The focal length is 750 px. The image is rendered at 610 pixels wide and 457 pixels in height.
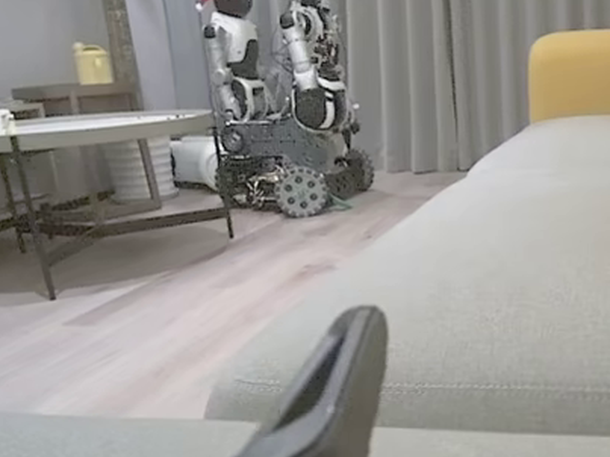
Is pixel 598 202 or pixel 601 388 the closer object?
pixel 601 388

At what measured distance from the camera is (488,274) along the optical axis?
0.833 meters

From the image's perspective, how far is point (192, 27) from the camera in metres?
4.265

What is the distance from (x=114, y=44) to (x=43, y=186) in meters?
0.769

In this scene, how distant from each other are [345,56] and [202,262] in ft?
5.672

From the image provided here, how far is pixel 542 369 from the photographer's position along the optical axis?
626 mm

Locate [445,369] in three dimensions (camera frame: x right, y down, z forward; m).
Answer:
(0.123, 0.127, 0.662)

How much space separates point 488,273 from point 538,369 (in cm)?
21.8

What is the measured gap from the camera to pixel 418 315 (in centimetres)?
75.7

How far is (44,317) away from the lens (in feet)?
7.058

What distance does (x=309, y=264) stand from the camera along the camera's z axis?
93.15 inches

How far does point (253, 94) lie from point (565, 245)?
3060 mm

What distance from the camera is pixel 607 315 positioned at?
68.2cm

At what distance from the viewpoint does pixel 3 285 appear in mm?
2510

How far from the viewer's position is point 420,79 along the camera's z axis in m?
3.808

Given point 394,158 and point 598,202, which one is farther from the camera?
point 394,158

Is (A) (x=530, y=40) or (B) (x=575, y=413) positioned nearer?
(B) (x=575, y=413)

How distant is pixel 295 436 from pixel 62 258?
2.789 meters

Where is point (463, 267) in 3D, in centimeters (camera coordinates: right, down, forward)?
(18.4, 4.5, 87.4)

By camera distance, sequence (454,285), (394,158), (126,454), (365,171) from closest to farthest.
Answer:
1. (126,454)
2. (454,285)
3. (365,171)
4. (394,158)

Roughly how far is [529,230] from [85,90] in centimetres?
244.6

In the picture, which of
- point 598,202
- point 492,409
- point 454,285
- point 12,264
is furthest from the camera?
point 12,264

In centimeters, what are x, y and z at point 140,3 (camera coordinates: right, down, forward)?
(-77.0, -110.4, 412.0)
